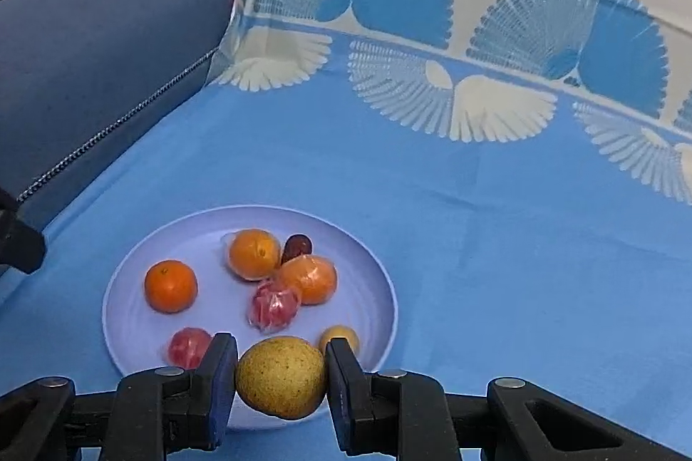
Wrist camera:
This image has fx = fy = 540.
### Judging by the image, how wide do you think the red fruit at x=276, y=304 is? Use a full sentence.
Edge to edge, the red fruit at x=276, y=304 spans 30 millimetres.

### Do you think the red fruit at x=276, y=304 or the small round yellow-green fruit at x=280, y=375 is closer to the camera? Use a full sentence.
In the depth comparison of the red fruit at x=276, y=304 and the small round yellow-green fruit at x=280, y=375, the closer one is the small round yellow-green fruit.

